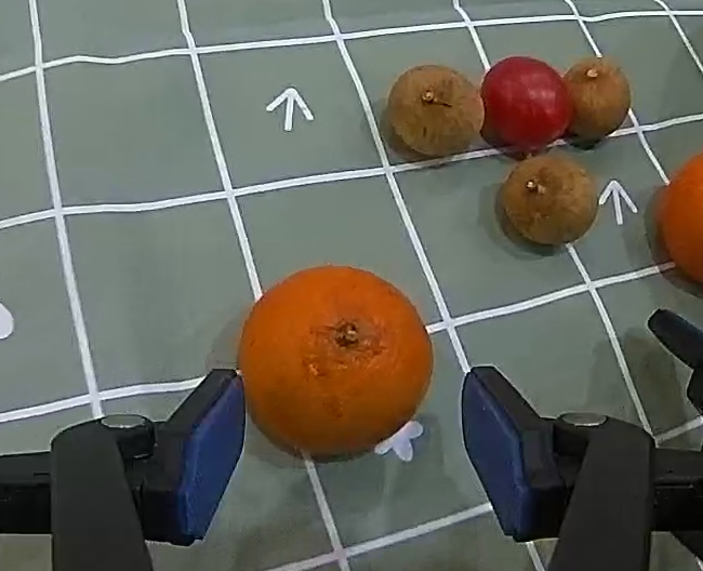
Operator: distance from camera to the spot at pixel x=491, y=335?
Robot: 218 mm
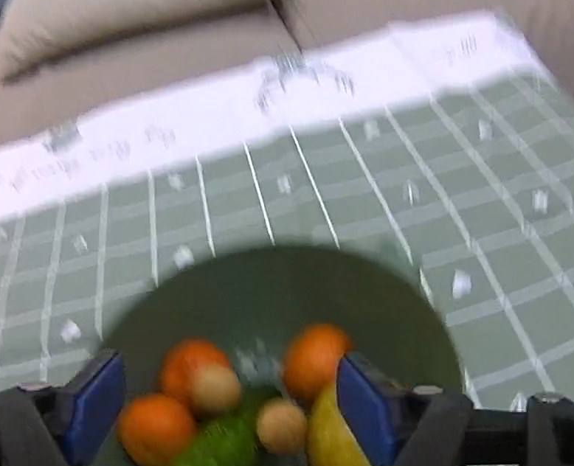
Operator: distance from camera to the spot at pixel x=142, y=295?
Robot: 306 mm
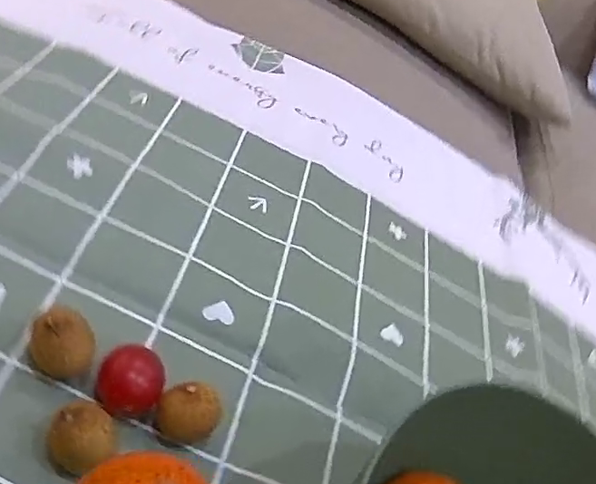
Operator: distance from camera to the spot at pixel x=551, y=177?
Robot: 710 mm
